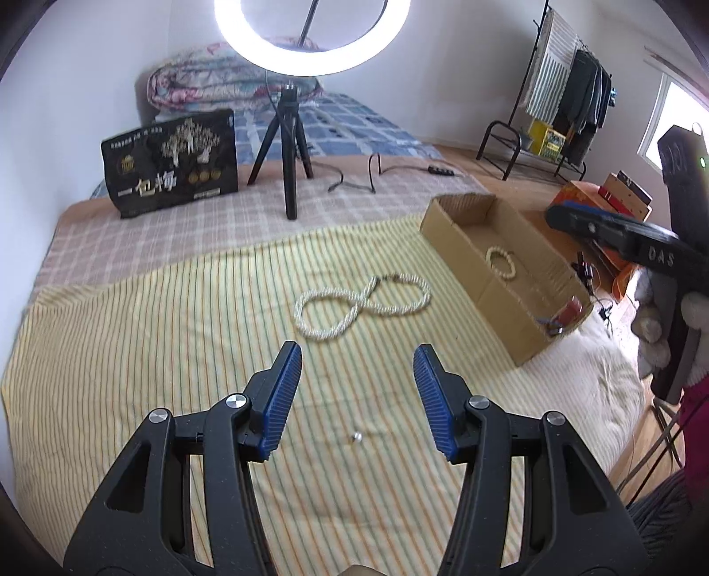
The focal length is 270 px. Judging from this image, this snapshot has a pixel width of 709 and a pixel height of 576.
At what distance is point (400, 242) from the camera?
386mm

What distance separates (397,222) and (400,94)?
5.165 ft

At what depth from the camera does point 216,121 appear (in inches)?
12.97

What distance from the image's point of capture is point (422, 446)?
0.669ft

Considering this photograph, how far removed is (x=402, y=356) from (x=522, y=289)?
0.775 ft

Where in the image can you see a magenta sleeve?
[698,426]

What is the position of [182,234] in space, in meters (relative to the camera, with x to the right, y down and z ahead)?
(-0.247, -0.065, 0.331)

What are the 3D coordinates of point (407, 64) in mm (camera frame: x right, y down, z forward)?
(326, -1375, 1317)

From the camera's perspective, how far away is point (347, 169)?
52.7cm

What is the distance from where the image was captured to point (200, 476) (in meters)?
0.152

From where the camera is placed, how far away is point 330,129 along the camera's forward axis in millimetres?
781

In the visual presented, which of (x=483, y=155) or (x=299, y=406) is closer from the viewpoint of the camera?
(x=299, y=406)

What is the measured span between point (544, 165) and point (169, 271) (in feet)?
10.401

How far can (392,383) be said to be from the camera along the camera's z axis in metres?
0.243

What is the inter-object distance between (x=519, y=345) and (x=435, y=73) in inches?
74.79

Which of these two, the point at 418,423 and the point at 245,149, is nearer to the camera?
the point at 418,423

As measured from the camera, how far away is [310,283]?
309 mm

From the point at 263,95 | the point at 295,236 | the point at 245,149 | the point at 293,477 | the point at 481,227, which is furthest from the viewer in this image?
the point at 263,95
